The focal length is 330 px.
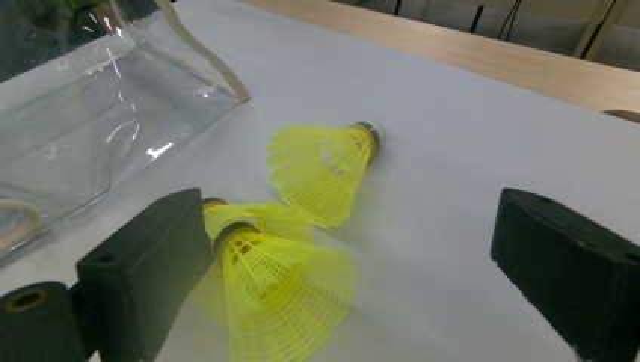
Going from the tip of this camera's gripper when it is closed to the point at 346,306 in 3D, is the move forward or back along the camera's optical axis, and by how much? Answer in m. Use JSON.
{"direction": "forward", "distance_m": 0.055}

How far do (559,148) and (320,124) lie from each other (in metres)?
0.169

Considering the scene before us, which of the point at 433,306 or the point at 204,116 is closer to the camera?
the point at 433,306

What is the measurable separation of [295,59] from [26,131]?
264mm

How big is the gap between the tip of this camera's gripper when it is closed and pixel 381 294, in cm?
8.4

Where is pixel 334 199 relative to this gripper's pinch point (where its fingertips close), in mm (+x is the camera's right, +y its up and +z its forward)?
(0, -6, 94)

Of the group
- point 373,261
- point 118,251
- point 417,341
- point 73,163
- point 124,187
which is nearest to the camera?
point 118,251

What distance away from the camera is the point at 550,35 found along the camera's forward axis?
1316mm

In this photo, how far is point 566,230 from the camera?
69mm

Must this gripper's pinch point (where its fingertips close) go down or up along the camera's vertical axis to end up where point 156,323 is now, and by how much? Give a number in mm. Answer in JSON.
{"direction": "down", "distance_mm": 22}

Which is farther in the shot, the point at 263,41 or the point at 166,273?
the point at 263,41

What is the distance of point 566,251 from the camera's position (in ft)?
0.223

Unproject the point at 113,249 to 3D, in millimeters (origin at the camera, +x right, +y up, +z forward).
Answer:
(-41, -14, 65)

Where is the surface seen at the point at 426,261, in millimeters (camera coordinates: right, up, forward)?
(59, -45, 181)

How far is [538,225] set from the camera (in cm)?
7.4

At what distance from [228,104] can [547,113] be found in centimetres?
25.8

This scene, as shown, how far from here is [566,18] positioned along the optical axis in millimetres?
1113

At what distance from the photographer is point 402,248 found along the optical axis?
0.618 feet

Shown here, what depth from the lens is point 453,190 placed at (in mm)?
210

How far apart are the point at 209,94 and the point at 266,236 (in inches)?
7.87

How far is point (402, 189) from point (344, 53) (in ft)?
0.581

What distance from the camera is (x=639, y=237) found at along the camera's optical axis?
0.576 ft

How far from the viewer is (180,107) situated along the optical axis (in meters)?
0.302

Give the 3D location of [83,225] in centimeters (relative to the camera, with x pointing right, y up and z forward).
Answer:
(-16.4, -3.1, 22.7)

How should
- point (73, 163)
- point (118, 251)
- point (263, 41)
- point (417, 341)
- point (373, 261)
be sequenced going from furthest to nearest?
point (263, 41), point (73, 163), point (373, 261), point (417, 341), point (118, 251)

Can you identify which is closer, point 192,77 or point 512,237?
point 512,237

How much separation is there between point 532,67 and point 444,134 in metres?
0.157
